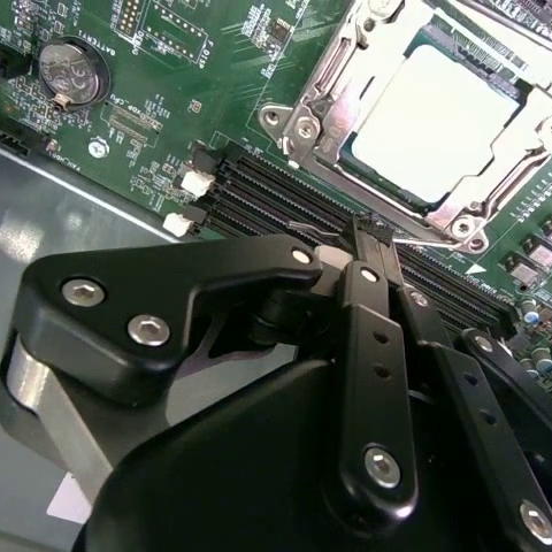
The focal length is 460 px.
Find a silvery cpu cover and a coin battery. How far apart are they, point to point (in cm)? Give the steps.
Silvery cpu cover: at (308, 122), depth ≈ 15.5 cm
Coin battery: at (67, 71), depth ≈ 15.3 cm
Offset in the image plane ≈ 8.4 cm
Depth offset = 15.5 − 15.3 = 0.2 cm
Total distance = √(offset in the image plane² + depth offset²) = √(8.4² + 0.2²) = 8.4 cm
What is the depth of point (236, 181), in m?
0.17
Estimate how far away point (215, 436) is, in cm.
6.5
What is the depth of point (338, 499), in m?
0.06
